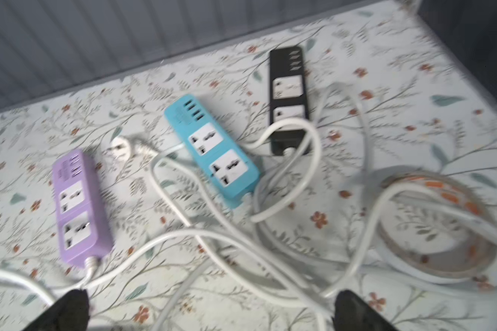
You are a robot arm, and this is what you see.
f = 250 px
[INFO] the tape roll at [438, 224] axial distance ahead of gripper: 0.128 m
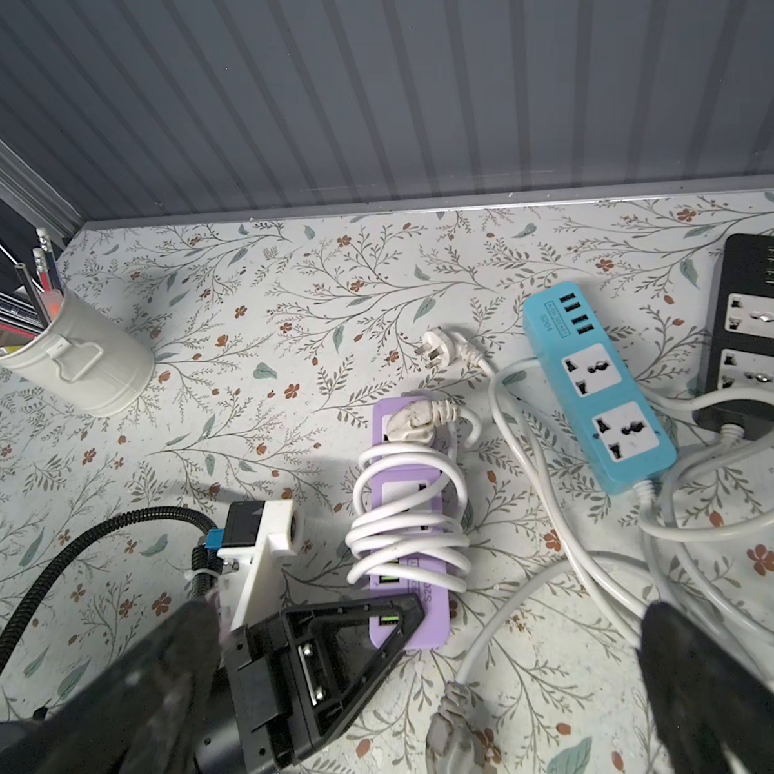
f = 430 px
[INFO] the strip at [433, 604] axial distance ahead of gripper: 0.113 m
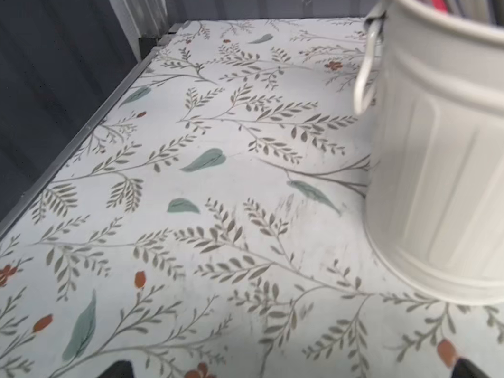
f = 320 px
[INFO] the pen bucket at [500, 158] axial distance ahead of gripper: 0.022 m
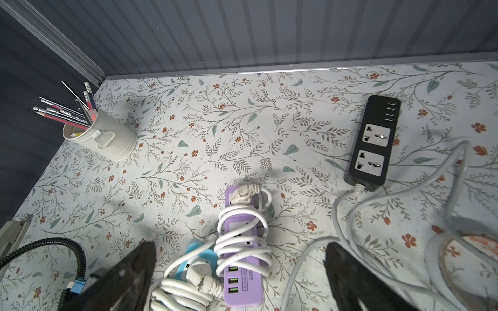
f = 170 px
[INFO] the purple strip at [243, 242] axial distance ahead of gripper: 0.101 m
